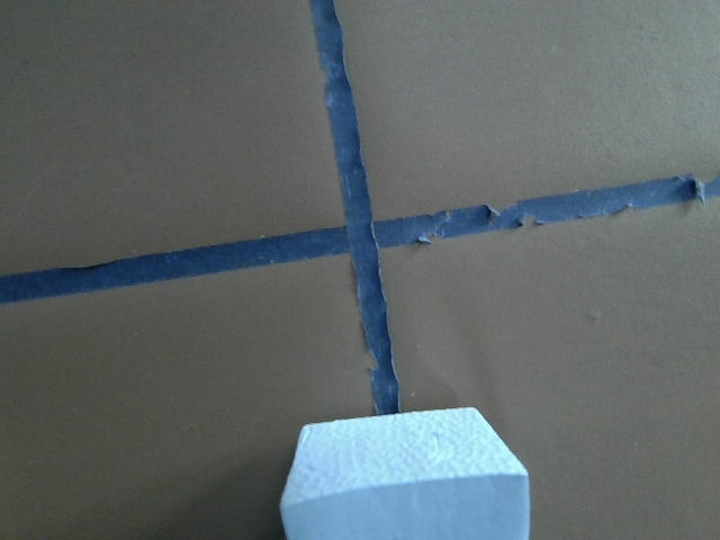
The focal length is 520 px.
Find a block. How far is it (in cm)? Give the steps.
Pixel: (433, 475)
Endpoints: (289, 474), (527, 474)
Apparent size = 527 - 289 = 238 px
True size ≈ 5.9 cm
Depth = focal length · true size / apparent size = 520 · 5.9 / 238 = 12.9 cm
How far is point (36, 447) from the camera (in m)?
0.180
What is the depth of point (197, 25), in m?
0.186
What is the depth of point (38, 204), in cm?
18.2
